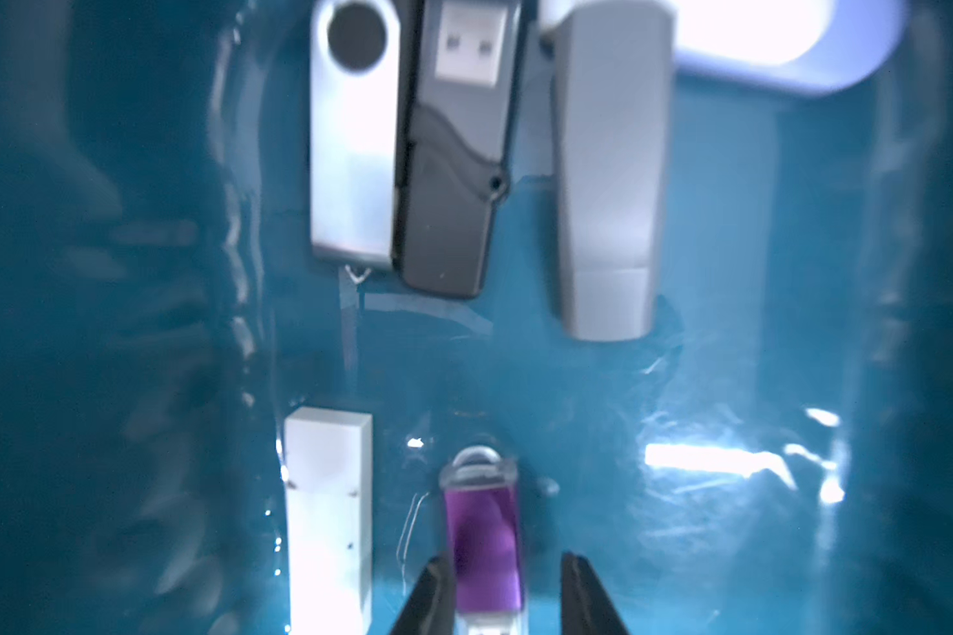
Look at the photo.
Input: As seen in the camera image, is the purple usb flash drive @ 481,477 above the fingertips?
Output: yes
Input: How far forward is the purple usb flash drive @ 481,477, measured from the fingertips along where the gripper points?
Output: 1.1 cm
